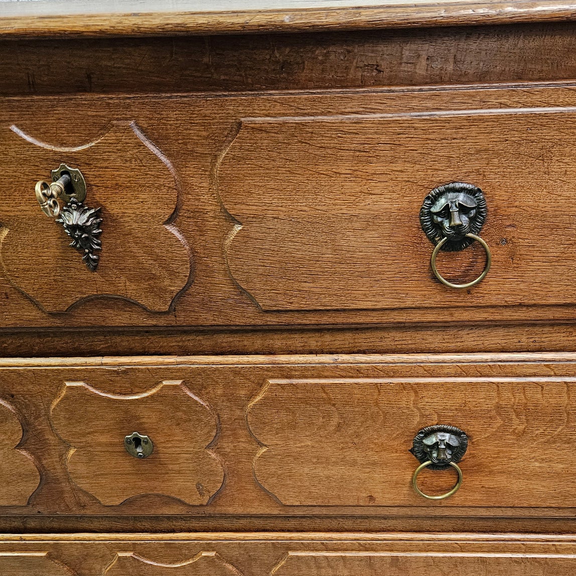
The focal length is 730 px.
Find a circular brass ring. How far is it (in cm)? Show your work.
Pixel: (467, 283)
Opposite edges: (431, 269), (490, 259)
Apparent size = sqrt((490 - 431)^2 + (269 - 259)^2) = 60 px
True size ≈ 5.7 cm
Depth = focal length * true size / apparent size = 730 * 5.7 / 60 = 69.3 cm
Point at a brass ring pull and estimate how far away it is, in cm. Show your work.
Pixel: (454, 224)
Opposite edges: (451, 181), (459, 288)
Apparent size = sqrt((459 - 451)^2 + (288 - 181)^2) = 107 px
True size ≈ 10.0 cm
Depth = focal length * true size / apparent size = 730 * 10.0 / 107 = 68.2 cm
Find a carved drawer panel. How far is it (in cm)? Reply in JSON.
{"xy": [527, 208], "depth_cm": 68.2}
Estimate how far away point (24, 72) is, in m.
0.66
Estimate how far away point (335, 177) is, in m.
0.68
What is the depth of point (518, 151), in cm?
66.2
